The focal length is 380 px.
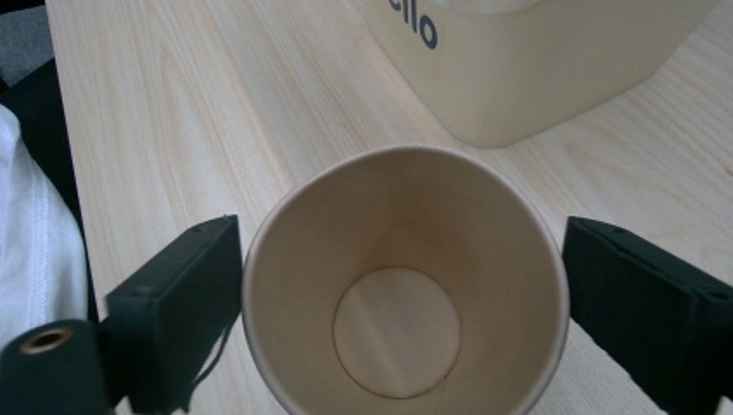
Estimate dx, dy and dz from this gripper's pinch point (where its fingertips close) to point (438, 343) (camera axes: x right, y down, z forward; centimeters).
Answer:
(1.8, 4.3, 2.5)

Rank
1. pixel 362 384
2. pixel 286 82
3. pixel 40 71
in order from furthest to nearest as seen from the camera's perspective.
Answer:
pixel 40 71, pixel 286 82, pixel 362 384

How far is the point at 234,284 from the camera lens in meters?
0.083

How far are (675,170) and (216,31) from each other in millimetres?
282

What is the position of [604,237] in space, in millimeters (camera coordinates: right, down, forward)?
(50, 6, 78)

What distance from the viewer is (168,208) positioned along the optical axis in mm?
193

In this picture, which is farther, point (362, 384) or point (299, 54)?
point (299, 54)

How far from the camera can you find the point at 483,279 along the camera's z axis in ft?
0.363

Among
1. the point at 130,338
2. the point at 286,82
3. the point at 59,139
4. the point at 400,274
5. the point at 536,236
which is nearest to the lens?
the point at 130,338

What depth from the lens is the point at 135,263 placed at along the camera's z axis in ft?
0.587

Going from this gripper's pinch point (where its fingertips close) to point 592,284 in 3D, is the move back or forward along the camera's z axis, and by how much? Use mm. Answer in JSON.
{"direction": "back", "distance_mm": 32}

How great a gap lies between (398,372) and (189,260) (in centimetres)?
9.2

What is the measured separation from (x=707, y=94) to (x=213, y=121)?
27.8cm

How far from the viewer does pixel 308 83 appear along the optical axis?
0.743 feet

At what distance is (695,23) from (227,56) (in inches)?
10.05

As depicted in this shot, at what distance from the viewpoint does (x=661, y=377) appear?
0.213ft

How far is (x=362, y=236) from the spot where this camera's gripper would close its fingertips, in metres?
0.017

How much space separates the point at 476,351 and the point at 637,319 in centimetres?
5.0

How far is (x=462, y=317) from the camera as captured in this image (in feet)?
0.446

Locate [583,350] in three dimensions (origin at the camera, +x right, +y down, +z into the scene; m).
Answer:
(0.089, 0.058, 0.152)

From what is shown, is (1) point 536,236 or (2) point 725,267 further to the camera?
(2) point 725,267

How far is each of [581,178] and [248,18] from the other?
9.17 inches

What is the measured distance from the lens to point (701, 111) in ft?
0.664

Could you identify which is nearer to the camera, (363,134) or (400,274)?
(400,274)

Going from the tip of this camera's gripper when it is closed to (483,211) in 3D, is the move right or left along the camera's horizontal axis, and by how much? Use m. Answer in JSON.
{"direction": "right", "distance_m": 0.021}

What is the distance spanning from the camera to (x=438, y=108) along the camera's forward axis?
0.200 metres

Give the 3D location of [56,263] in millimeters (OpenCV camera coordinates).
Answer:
(-172, 31, 207)
